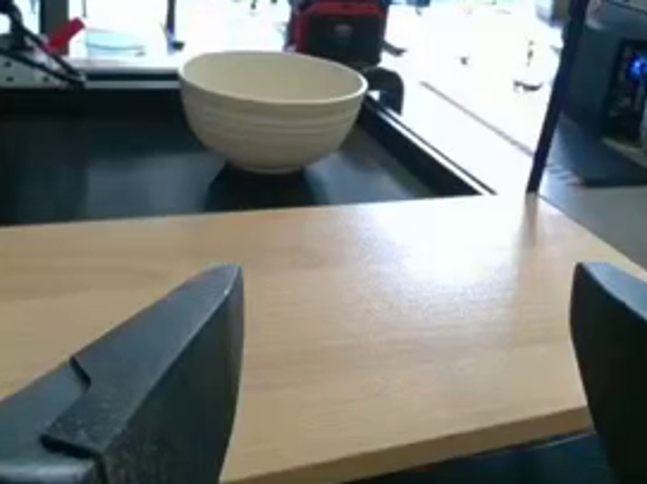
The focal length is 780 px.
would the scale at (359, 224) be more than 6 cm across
Not found
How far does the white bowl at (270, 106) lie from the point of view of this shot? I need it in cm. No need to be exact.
57 cm
